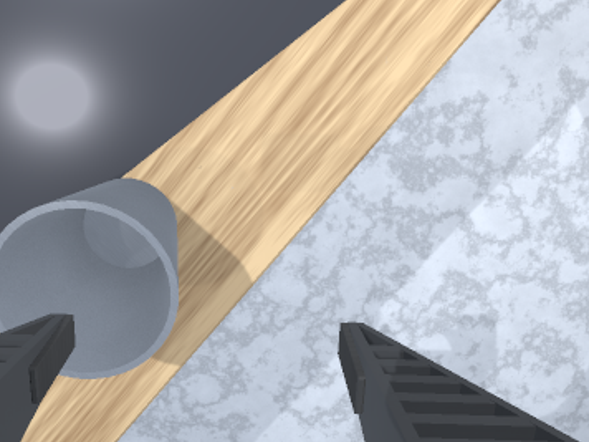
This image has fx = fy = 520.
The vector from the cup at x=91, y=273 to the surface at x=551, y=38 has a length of 1079 millimetres.
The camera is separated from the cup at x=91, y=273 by 256 millimetres.
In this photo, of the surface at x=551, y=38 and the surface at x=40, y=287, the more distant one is the surface at x=551, y=38.
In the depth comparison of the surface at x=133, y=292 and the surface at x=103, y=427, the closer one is the surface at x=133, y=292.
